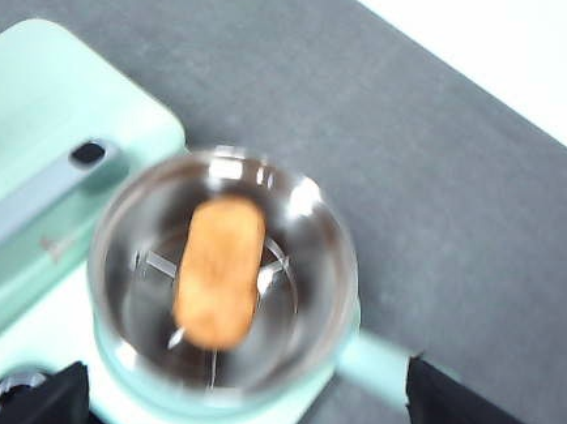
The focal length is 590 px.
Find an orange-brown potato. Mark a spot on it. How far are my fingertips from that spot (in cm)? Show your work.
Where the fingertips would meet: at (250, 379), depth ≈ 12.3 cm
Orange-brown potato: at (216, 298), depth ≈ 33.2 cm
Forward = object depth - fingertip depth = 33.2 - 12.3 = 20.9 cm
Right of the fingertips ≈ -1.8 cm
Down from the fingertips ≈ 0.4 cm
Total distance = √(forward² + right² + down²) = √(20.9² + (-1.8)² + 0.4²) = 21.0 cm
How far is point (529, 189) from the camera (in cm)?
57.6
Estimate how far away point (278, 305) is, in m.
0.387
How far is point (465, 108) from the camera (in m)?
0.606
